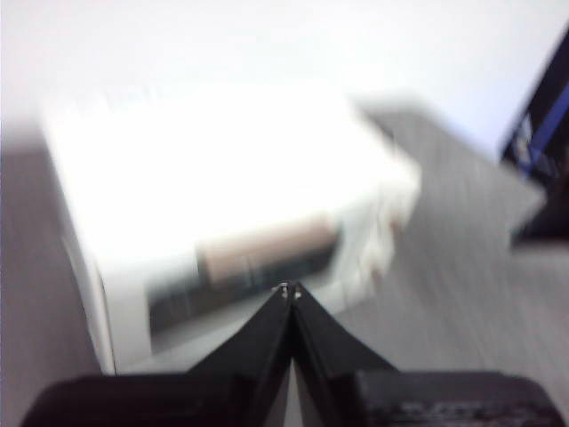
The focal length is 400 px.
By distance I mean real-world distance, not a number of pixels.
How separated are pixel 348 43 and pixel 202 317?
2.423 feet

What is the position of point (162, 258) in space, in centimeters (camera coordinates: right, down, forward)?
(-10.4, 3.6, 32.7)

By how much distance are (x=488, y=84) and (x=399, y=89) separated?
39.7cm

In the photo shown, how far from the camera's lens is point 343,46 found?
36.09 inches

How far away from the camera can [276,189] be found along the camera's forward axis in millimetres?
405

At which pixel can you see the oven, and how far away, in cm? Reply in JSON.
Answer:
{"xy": [223, 178], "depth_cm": 40.4}

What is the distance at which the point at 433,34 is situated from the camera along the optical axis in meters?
1.042

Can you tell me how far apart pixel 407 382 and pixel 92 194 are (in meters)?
0.352

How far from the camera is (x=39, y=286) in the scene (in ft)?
1.629

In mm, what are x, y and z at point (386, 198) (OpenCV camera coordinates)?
(106, -17, 452)

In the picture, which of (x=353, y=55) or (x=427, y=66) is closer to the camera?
(x=353, y=55)

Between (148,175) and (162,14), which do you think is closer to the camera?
(148,175)

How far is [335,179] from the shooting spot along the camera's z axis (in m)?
0.438

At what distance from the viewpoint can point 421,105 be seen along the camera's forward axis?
1.201 meters

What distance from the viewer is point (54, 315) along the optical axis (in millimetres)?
473

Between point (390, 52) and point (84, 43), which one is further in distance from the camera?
point (390, 52)

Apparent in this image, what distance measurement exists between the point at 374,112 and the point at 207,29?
525 mm

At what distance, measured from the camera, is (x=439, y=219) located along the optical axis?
0.786 m
